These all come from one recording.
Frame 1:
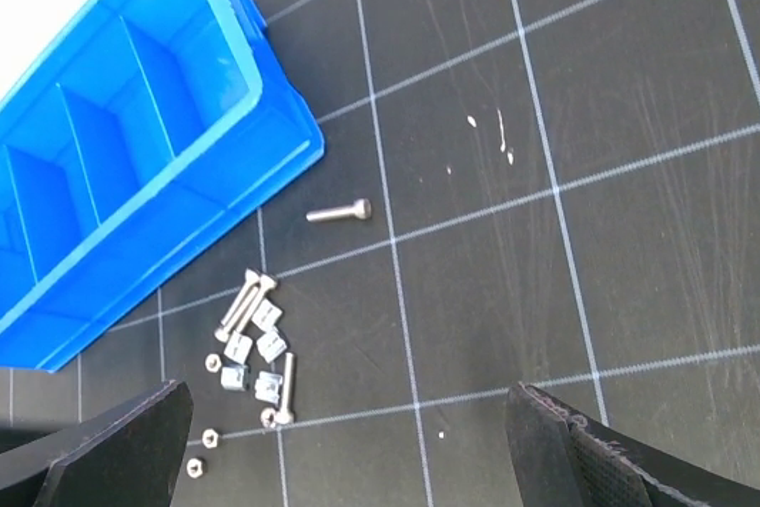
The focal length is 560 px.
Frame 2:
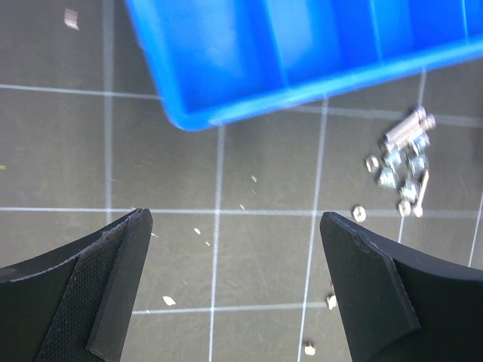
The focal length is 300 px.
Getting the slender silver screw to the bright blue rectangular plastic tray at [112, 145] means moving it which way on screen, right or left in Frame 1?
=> left
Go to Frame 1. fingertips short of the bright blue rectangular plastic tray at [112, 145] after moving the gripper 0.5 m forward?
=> no
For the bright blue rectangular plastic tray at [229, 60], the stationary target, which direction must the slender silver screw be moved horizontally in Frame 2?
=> left
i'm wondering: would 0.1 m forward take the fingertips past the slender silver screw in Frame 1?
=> no
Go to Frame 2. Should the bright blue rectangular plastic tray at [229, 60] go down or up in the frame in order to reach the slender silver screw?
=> down
